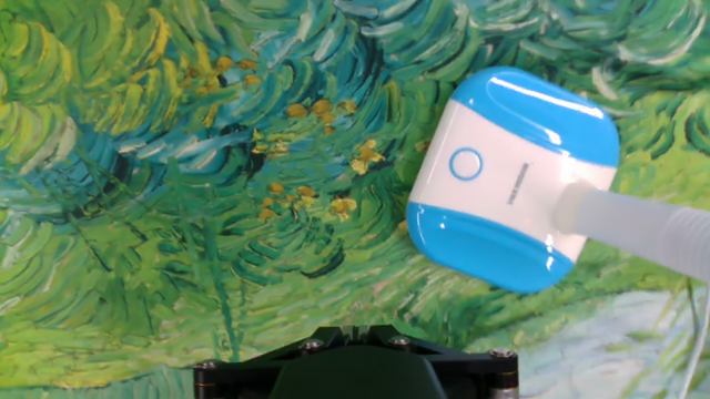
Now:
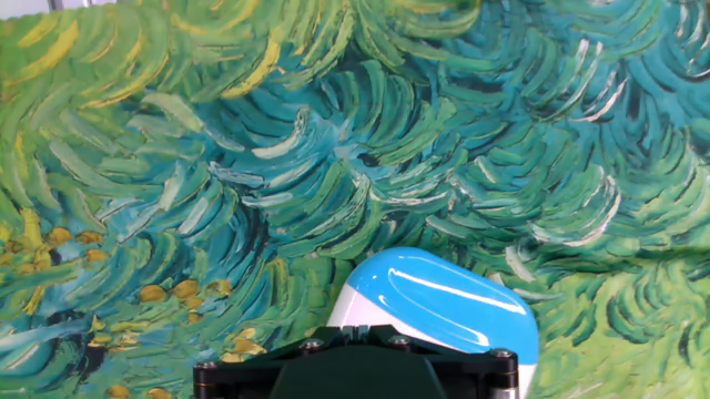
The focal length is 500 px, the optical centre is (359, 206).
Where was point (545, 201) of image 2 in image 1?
[631, 23]
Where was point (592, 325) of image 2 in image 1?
[671, 140]
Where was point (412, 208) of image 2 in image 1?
[507, 33]
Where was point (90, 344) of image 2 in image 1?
[253, 150]
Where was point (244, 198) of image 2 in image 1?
[363, 29]
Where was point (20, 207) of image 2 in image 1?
[193, 40]
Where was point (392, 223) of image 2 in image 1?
[489, 47]
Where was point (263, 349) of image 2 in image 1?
[383, 157]
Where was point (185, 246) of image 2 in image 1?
[319, 71]
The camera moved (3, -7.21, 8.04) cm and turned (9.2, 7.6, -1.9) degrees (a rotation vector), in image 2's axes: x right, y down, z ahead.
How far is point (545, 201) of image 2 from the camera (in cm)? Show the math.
Match in image 1: (631, 23)
Lens distortion: small
Without the rotation = (631, 23) rotated by (-9.2, -7.6, 1.9) degrees = (545, 125)
Disparity in y = 125 - 201 = -76 px
Pixels from centre = 125 - 206 = -81 px
Depth = (focal length · move down - pixels from centre · move ahead) / disparity = (500 · (-7.21) - (-81) · 8.04) / (-76) = (-3605 - (-651.24)) / (-76) = -2953.76 / (-76) = 38.9 cm
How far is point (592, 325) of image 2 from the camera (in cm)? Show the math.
Match in image 1: (671, 140)
Lens distortion: small
Without the rotation = (671, 140) rotated by (-9.2, -7.6, 1.9) degrees = (584, 231)
Disparity in y = 231 - 325 = -94 px
Pixels from centre = 231 - 206 = 25 px
Depth = (focal length · move down - pixels from centre · move ahead) / disparity = (500 · (-7.21) - 25 · 8.04) / (-94) = (-3605 - 201) / (-94) = -3806 / (-94) = 40.5 cm
